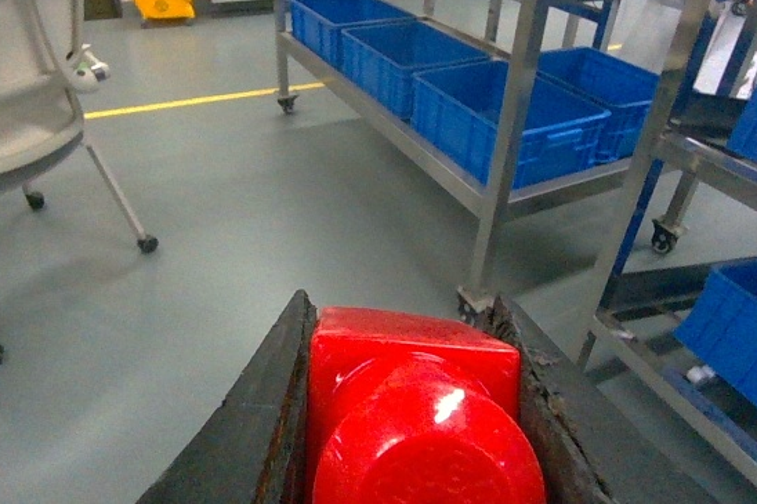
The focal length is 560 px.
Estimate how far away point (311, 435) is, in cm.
8.1
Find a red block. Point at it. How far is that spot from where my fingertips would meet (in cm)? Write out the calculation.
Where the fingertips would meet: pixel (394, 312), depth: about 10.1 cm
Red block: pixel (420, 413), depth: about 6.6 cm
Forward = object depth - fingertip depth = 6.6 - 10.1 = -3.5 cm
Right of the fingertips: about 0.0 cm
Down from the fingertips: about 0.4 cm
Distance = sqrt(forward^2 + right^2 + down^2) = sqrt((-3.5)^2 + 0.0^2 + 0.4^2) = 3.5 cm
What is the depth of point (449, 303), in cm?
154.6
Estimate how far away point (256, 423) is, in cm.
6.5
